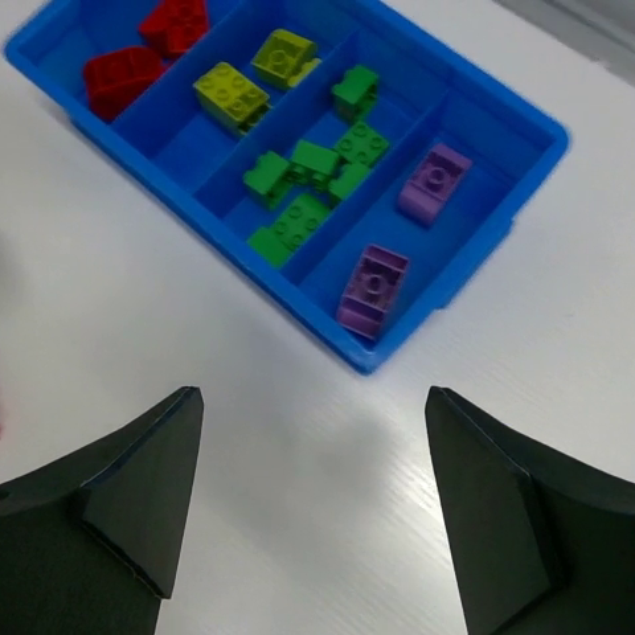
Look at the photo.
Is the purple lego at pixel x=438, y=175 placed to the right of the hand?
Options: Yes | No
Answer:
Yes
Estimate from the photo: is the bright-blue compartmented plastic tray at pixel x=435, y=98 more than 590mm from the gripper's fingertips in a straight line?
Options: Yes | No
Answer:
No
Given that the red studded plastic brick at pixel x=118, y=76 won't move, must the purple lego at pixel x=438, y=175 go left or right to reach it?
Options: right | left
Answer:
left
Considering only the image's vertical axis, to reach the red studded plastic brick at pixel x=118, y=76, which way does the purple lego at pixel x=438, y=175 need to move?
Options: up | down
Answer:
up
